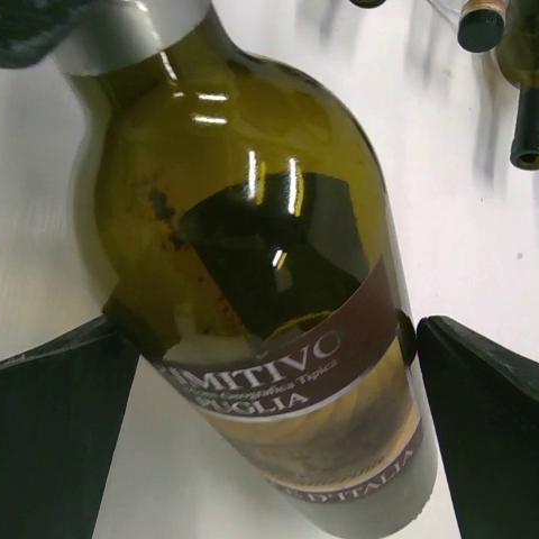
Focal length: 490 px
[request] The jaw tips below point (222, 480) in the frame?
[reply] no
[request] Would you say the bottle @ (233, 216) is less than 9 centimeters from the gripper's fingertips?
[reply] yes
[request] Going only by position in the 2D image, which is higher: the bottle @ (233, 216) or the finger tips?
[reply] the bottle @ (233, 216)
